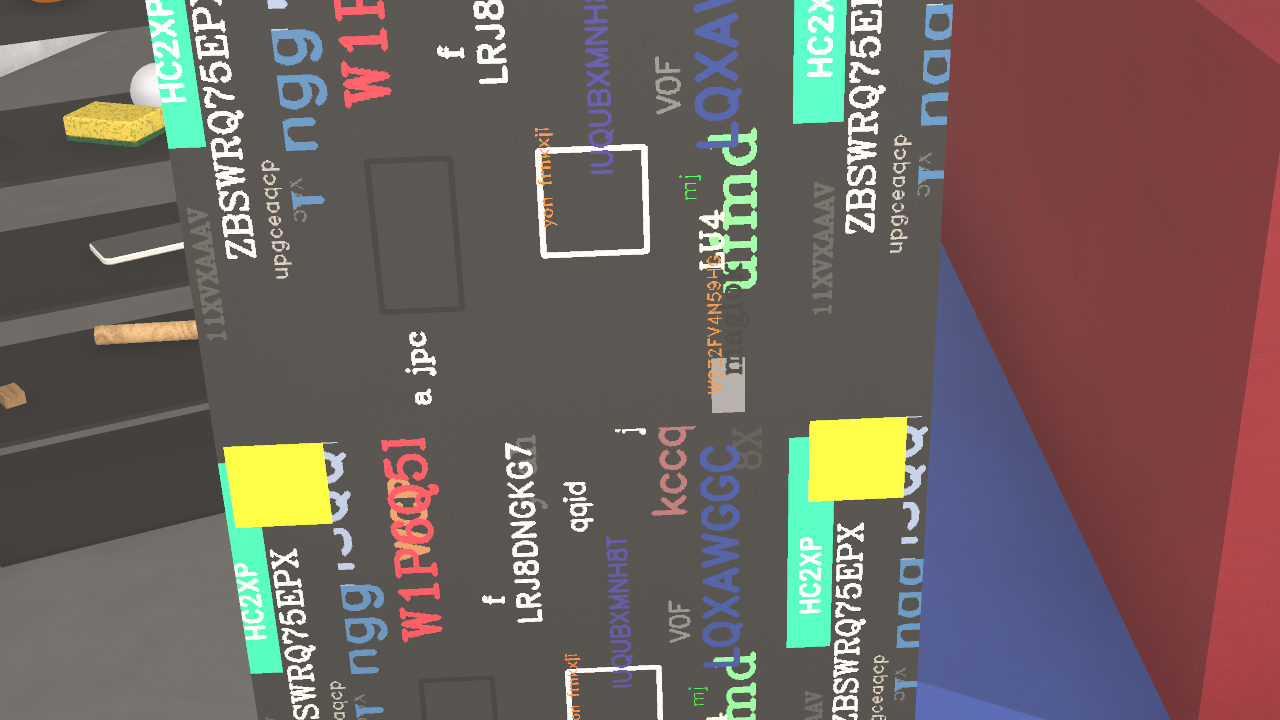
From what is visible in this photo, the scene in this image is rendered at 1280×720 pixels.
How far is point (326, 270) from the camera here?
20.1 cm

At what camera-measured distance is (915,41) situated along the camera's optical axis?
19.1 cm

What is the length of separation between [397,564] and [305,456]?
0.76 inches

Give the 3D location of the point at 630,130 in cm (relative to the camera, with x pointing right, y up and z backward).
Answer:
(-0.1, 2.7, -19.5)

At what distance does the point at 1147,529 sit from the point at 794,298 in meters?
0.130

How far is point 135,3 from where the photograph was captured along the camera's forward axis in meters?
1.889

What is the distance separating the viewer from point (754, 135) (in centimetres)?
19.6

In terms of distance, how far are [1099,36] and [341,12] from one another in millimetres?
186

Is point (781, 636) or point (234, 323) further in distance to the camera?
point (781, 636)

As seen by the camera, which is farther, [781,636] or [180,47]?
[781,636]

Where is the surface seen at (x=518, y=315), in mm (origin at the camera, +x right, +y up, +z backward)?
(-15, 5, -204)

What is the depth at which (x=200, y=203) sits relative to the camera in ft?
0.644

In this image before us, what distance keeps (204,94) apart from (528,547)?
7.1 cm

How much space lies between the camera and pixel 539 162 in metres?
0.196

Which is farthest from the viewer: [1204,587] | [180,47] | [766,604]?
[1204,587]

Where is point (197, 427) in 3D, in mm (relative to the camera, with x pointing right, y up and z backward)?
(-601, -92, -2280)

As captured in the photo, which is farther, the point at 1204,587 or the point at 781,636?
the point at 1204,587

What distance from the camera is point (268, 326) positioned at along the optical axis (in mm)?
203

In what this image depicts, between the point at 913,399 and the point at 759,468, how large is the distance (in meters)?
0.021

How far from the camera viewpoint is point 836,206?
0.200 meters

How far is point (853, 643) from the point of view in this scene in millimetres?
227

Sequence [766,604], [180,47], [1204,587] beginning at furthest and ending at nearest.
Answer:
[1204,587]
[766,604]
[180,47]

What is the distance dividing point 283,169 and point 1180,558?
17.2 cm
